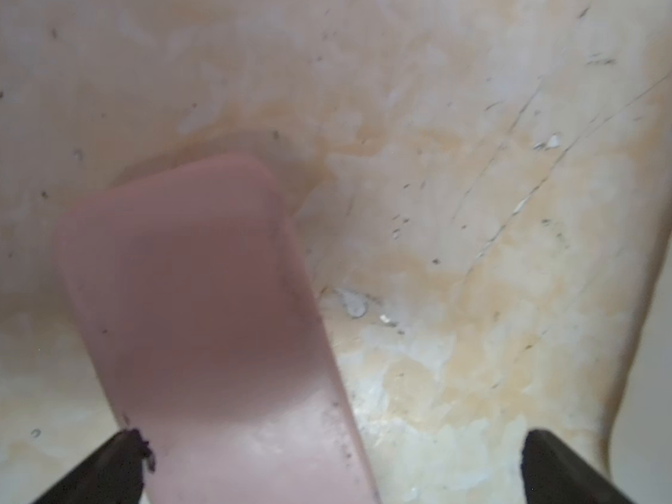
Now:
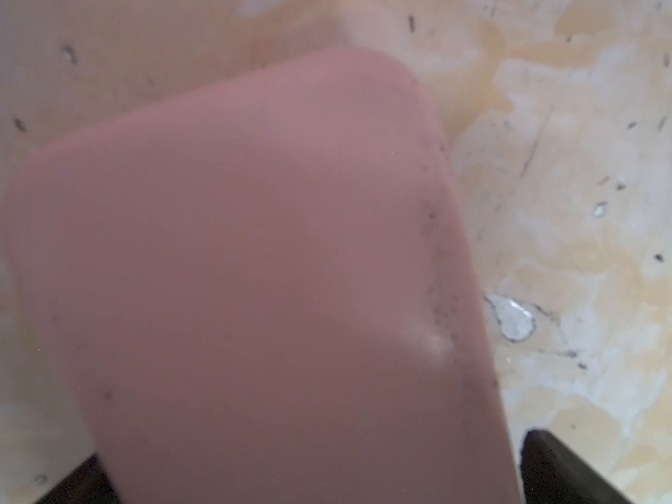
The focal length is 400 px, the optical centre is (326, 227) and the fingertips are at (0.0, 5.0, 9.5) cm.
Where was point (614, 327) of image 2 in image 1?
[416, 305]
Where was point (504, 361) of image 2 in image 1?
[350, 331]
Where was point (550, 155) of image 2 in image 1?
[362, 204]
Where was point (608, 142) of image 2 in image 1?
[394, 195]
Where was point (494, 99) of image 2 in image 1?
[326, 174]
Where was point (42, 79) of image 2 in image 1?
[61, 169]
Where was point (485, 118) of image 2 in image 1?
[322, 184]
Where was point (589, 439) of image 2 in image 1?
[413, 383]
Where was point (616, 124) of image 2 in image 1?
[397, 186]
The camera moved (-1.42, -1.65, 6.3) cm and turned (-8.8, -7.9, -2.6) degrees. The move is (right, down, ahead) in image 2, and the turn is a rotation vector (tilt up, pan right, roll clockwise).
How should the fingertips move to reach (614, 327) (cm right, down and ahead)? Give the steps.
Match in image 1: (416, 305)
Lens distortion: small
With the camera's turn undone = (416, 305) rotated by (8.8, 7.9, 2.6) degrees = (472, 250)
Disparity in x = 472 - 614 = -142 px
Pixels from centre = 472 - 326 = 146 px
Depth = (focal length · move right - pixels from centre · move ahead) / disparity = (400 · (-1.42) - 146 · 6.3) / (-142) = (-568 - 919.8) / (-142) = -1487.8 / (-142) = 10.5 cm
Right of the camera ≈ 7.6 cm
Down from the camera ≈ 2.4 cm
Offset = (right, down, depth) - fingertips = (7.6, 2.4, 10.5) - (0.0, 5.0, 9.5) = (7.6, -2.6, 1.0) cm
If I closed now, would that point be between the fingertips? no
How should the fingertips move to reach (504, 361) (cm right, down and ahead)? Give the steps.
Match in image 1: (350, 331)
Lens distortion: small
With the camera's turn undone = (350, 331) rotated by (8.8, 7.9, 2.6) degrees = (401, 271)
Disparity in x = 401 - 504 = -103 px
Pixels from centre = 401 - 326 = 75 px
Depth = (focal length · move right - pixels from centre · move ahead) / disparity = (400 · (-1.42) - 75 · 6.3) / (-103) = (-568 - 472.5) / (-103) = -1040.5 / (-103) = 10.1 cm
Right of the camera ≈ 4.5 cm
Down from the camera ≈ 3.2 cm
Offset = (right, down, depth) - fingertips = (4.5, 3.2, 10.1) - (0.0, 5.0, 9.5) = (4.5, -1.8, 0.6) cm
If I closed now, would that point be between the fingertips? maybe
